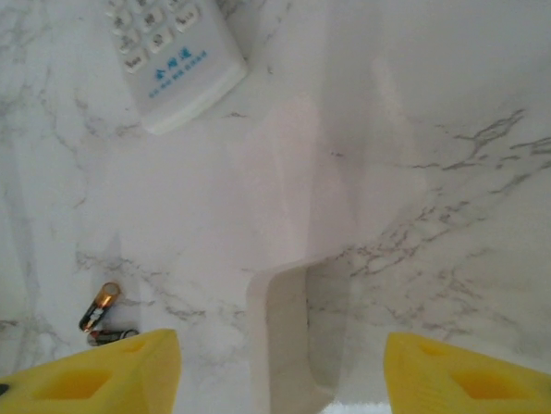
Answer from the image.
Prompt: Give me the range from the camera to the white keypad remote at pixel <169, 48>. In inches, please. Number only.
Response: 5.6

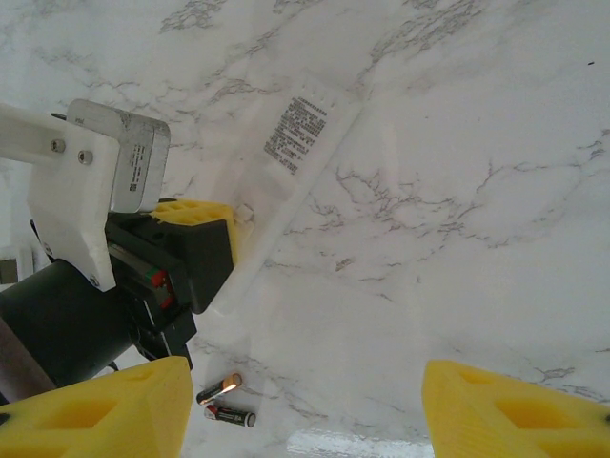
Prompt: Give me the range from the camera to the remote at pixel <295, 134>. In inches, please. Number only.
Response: 9.6

